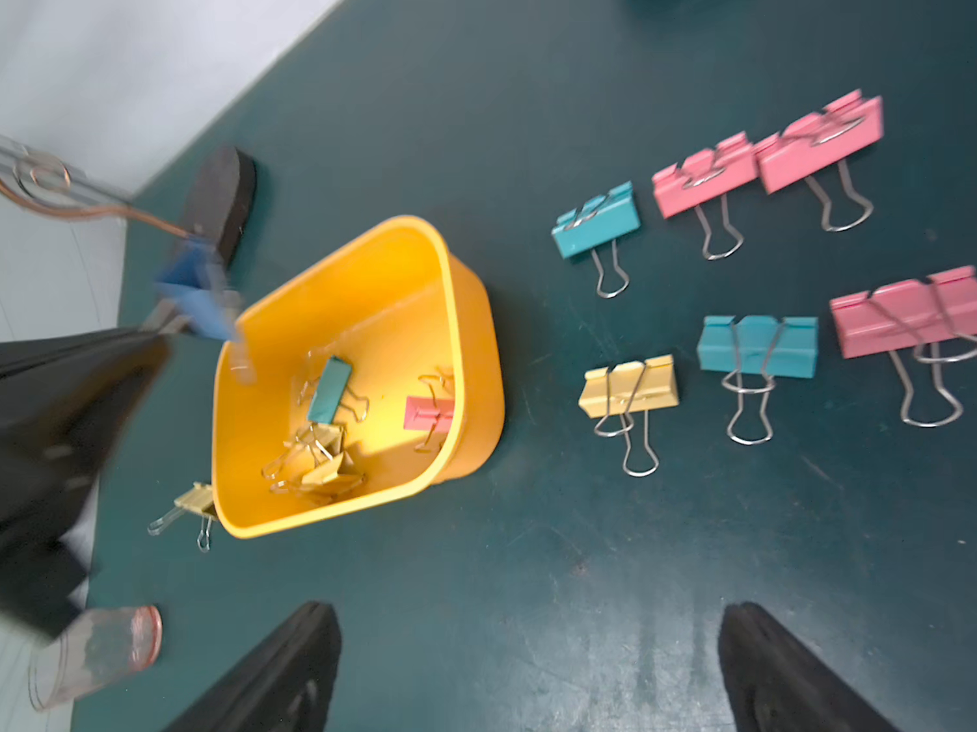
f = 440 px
the move, not forward, that aims the claw at the pink binder clip located at <717, 171>?
a: 106 mm left, 76 mm down
b: 106 mm left, 76 mm up
c: 106 mm right, 76 mm down
d: 106 mm right, 76 mm up
d
The yellow clip located at <656, 391>, relative to the gripper: left side or right side?
a: left
b: right
b
What would it take, sideways and vertically, for the arm to point at the blue clip located at <795, 353>?
a: 127 mm left, 8 mm up
b: 127 mm right, 8 mm up
b
